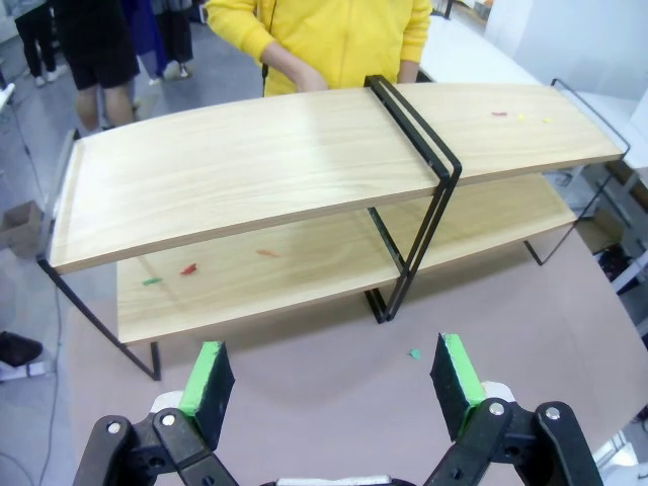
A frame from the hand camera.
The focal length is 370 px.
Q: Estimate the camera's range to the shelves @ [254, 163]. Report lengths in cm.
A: It's 36 cm away.
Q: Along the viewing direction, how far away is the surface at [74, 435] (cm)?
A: 46 cm or so.
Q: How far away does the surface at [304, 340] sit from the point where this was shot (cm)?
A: Roughly 61 cm.
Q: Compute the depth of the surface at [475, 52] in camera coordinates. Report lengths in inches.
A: I'd say 54 in.
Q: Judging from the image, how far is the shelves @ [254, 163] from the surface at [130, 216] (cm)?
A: 13 cm or so.
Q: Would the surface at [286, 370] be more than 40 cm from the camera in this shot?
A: Yep
